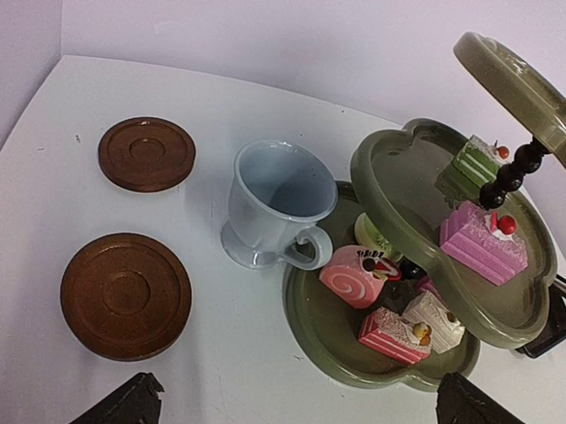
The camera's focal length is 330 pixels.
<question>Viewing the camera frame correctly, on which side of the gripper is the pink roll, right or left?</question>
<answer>right</answer>
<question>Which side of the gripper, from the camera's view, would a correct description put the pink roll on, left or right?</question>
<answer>right</answer>
